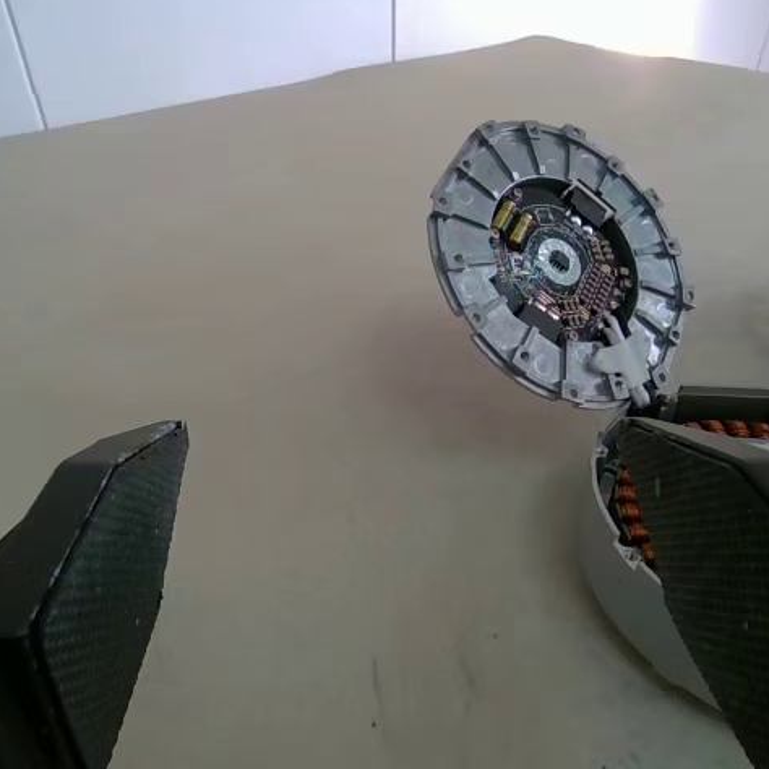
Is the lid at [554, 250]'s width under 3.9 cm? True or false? False
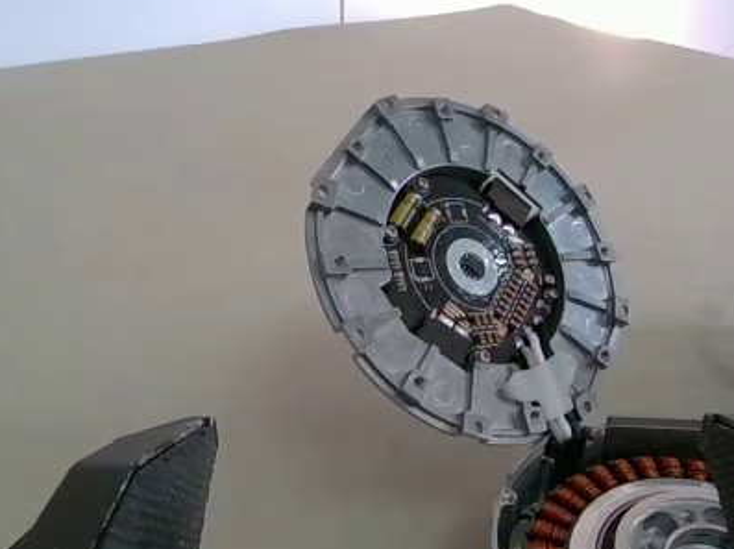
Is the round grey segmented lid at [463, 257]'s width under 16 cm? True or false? True
